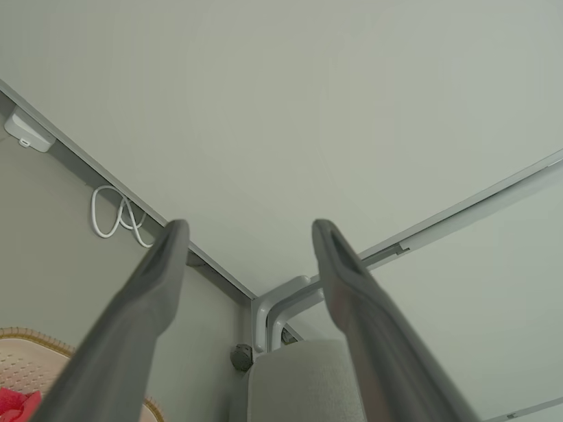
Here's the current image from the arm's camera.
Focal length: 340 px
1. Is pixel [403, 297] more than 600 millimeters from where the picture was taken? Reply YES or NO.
YES
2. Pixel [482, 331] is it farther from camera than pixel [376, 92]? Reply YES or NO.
YES
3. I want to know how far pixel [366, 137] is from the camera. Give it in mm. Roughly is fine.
689 millimeters
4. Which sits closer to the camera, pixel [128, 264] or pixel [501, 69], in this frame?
pixel [501, 69]
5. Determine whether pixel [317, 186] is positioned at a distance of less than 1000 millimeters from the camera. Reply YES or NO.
YES
